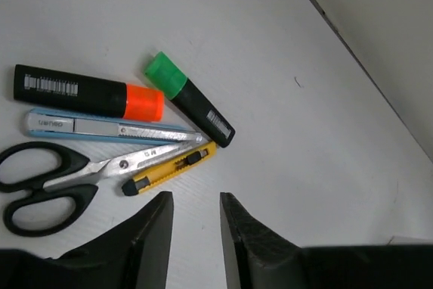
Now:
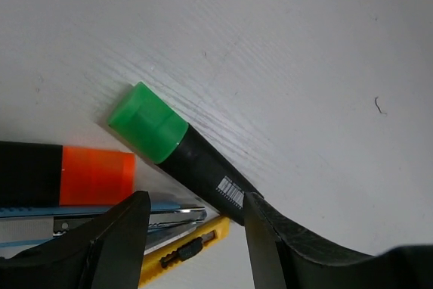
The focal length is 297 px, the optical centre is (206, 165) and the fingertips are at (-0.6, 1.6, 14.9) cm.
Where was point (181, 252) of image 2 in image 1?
[189, 158]
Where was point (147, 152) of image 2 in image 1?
[165, 93]
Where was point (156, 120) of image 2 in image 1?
[169, 73]
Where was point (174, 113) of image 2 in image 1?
[179, 70]
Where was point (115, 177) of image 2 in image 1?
[153, 105]
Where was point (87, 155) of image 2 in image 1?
[139, 91]
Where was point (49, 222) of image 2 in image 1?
[116, 127]
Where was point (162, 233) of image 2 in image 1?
[176, 145]
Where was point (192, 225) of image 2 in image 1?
[194, 143]
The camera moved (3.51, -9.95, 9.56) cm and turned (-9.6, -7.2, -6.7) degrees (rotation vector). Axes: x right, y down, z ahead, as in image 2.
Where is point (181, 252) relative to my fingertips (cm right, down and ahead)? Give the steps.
Same point in image 1: (189, 158)
Lens distortion: small
With the camera's turn undone = (189, 158) rotated by (9.6, 7.2, 6.7) degrees = (230, 108)
Shift in y = 108 − 252 = -144 px
Pixels from centre = 108 − 165 = -57 px
Depth = (focal length × move down − pixels from centre × move ahead) / shift = (297 × (-9.95) − (-57) × 9.56) / (-144) = (-2955.15 − (-544.92)) / (-144) = -2410.23 / (-144) = 16.7 cm
Right of the camera = (x − centre x) × depth / focal length = (181 − 206) × 16.7 / 297 = -1.4 cm
Down from the camera = (y − centre y) × depth / focal length = (252 − 165) × 16.7 / 297 = 4.9 cm
From the fingertips = (right, down, depth) − fingertips = (-1.4, 4.9, 16.7) − (-0.6, 1.6, 14.9) = (-0.8, 3.3, 1.8) cm
Between the fingers? no
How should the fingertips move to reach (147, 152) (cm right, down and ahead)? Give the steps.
Same point in image 1: (165, 93)
Lens distortion: small
With the camera's turn undone = (165, 93) rotated by (9.6, 7.2, 6.7) degrees = (213, 36)
Shift in y = 36 − 152 = -116 px
Pixels from centre = 36 − 165 = -129 px
Depth = (focal length × move down − pixels from centre × move ahead) / shift = (297 × (-9.95) − (-129) × 9.56) / (-116) = (-2955.15 − (-1233.24)) / (-116) = -1721.91 / (-116) = 14.8 cm
Right of the camera = (x − centre x) × depth / focal length = (147 − 206) × 14.8 / 297 = -2.9 cm
Down from the camera = (y − centre y) × depth / focal length = (152 − 165) × 14.8 / 297 = -0.6 cm
From the fingertips = (right, down, depth) − fingertips = (-2.9, -0.6, 14.8) − (-0.6, 1.6, 14.9) = (-2.3, -2.2, -0.1) cm
Between the fingers? no
